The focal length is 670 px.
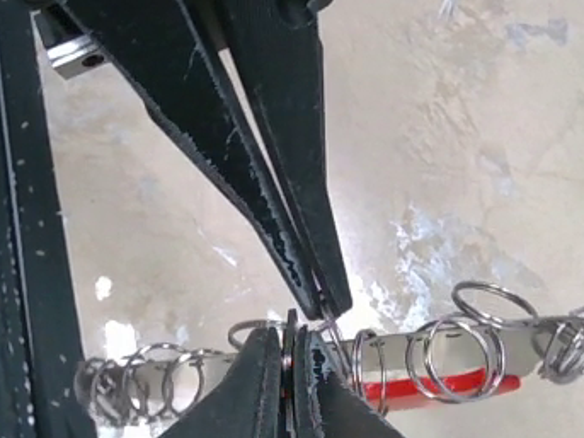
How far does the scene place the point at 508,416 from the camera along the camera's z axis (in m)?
0.447

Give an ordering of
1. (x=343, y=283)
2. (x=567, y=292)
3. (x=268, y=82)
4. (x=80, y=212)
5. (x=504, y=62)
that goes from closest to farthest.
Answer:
(x=268, y=82), (x=343, y=283), (x=567, y=292), (x=80, y=212), (x=504, y=62)

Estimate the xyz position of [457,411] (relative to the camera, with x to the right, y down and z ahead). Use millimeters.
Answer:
(113, 132, 450)

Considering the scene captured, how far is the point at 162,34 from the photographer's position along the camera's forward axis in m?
0.120

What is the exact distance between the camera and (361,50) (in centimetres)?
60.5

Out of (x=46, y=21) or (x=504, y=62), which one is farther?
(x=504, y=62)

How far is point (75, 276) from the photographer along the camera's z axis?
1.681 ft

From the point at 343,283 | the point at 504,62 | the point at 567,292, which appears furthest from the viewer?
the point at 504,62

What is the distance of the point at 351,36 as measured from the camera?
612 mm

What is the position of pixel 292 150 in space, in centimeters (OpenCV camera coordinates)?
(0.0, -1.4, 14.2)

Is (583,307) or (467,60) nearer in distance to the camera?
(583,307)

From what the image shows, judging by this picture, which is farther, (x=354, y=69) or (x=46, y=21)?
(x=354, y=69)

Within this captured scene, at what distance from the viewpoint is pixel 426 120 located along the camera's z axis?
1.856 ft

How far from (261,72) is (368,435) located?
0.242ft

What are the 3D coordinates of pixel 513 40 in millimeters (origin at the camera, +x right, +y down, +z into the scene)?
(196, -158, 602)

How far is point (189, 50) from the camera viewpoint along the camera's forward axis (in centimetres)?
12.3

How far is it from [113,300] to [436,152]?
0.924ft

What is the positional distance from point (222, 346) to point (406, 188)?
19.1 centimetres

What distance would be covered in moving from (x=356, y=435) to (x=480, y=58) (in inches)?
22.01

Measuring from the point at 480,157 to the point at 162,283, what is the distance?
0.272 metres

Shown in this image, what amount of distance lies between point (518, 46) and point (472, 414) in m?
0.331

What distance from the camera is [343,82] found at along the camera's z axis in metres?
0.589

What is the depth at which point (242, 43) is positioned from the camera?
0.126 meters
